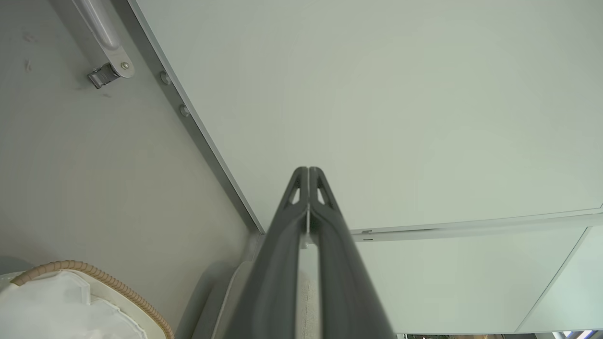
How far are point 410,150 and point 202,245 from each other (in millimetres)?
653

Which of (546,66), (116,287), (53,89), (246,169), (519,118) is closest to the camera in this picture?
(116,287)

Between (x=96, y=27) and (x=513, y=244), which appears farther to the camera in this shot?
(x=513, y=244)

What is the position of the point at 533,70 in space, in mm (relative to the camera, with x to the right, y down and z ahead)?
(473, -202, 449)

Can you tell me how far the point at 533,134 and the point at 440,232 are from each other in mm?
399

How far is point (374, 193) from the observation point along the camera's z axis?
2.396ft

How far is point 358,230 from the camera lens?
83.9 centimetres

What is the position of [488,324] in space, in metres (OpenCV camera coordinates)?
(0.901, 0.749, 1.100)

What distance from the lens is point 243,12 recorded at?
18.54 inches

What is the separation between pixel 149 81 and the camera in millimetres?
587

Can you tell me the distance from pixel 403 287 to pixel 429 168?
2.035 ft

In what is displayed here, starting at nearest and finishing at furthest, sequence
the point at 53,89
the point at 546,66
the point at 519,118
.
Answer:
the point at 53,89
the point at 546,66
the point at 519,118

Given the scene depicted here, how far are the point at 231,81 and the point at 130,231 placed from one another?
41.0cm

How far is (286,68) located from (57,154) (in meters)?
0.466

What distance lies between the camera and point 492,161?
0.592m

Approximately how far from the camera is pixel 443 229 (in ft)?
2.563

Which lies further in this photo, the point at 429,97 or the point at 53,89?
the point at 429,97

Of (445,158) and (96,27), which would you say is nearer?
(96,27)

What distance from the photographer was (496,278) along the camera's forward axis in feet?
2.868

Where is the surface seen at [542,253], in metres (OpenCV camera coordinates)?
(0.813, 0.287, 0.758)

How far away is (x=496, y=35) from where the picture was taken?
0.424 metres

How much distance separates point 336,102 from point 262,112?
19.3cm

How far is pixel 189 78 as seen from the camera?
0.576 metres
